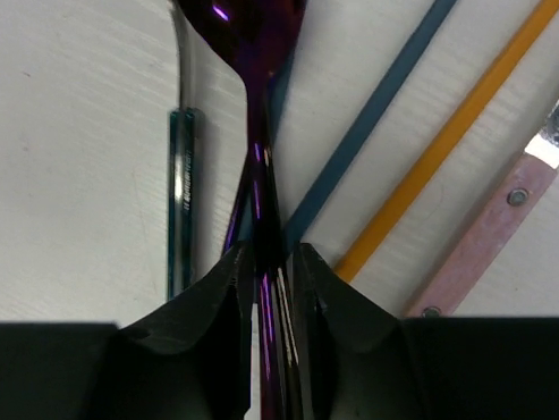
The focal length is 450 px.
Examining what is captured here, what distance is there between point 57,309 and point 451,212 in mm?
151

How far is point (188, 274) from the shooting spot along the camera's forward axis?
15.9 cm

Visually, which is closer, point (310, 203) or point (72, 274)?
point (310, 203)

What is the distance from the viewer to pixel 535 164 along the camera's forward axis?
5.25 inches

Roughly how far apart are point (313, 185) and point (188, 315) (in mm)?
72

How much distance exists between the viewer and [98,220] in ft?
0.527

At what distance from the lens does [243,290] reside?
0.111m

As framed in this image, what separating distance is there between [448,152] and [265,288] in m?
0.073

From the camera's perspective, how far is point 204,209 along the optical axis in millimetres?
153

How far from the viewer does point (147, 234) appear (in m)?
0.160

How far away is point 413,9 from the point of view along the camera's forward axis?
126 mm

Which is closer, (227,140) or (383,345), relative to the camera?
(383,345)

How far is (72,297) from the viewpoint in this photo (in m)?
0.173

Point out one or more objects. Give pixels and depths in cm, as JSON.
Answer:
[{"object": "orange stick", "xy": [480, 100], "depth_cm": 13.1}, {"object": "teal-handled fork", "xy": [180, 179], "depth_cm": 14.7}, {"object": "blue stick", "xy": [391, 82], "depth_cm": 13.2}, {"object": "pink-handled fork", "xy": [548, 145], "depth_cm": 13.2}]

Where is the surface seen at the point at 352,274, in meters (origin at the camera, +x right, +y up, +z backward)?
(0.025, -0.022, -0.154)

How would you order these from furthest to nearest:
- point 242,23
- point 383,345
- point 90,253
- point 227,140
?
point 90,253
point 227,140
point 242,23
point 383,345

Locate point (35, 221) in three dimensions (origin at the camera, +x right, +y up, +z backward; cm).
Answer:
(-9.1, -0.4, -16.4)
